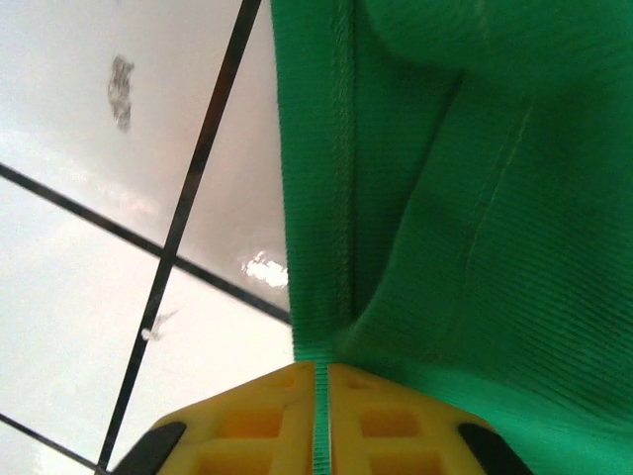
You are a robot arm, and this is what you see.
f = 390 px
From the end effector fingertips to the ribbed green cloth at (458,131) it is 65 mm.
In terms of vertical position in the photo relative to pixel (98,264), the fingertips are further down.
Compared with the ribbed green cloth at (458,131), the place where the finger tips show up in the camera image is lower.
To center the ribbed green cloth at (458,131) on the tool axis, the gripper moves 28 mm right and 57 mm up.
